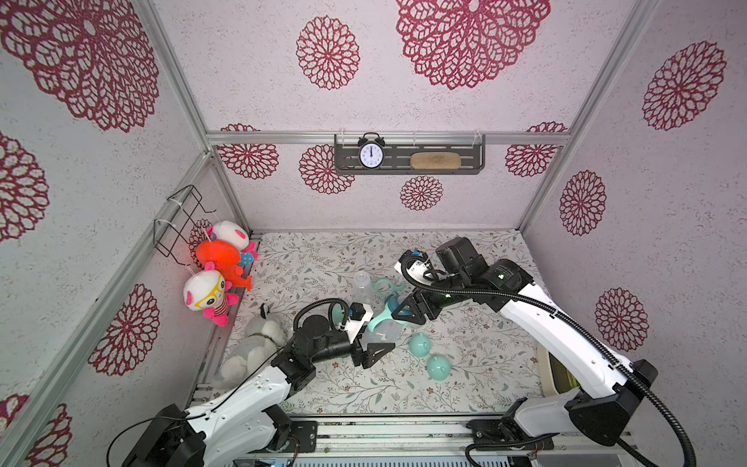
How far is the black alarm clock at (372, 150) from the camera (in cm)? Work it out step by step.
Opposite edges: (372, 131), (372, 170)
Actual size ≈ 12.6 cm
Size in pixels = 170 - 131 = 39 px
Focal length ≈ 290 px
Depth = focal length * actual size / size in pixels = 290 * 12.6 / 39 = 93.7 cm
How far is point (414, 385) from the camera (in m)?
0.845
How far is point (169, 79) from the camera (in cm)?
79.0
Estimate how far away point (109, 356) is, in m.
0.623
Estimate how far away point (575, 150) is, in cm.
95.9
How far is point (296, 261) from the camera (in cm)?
113.6
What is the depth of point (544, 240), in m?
1.160
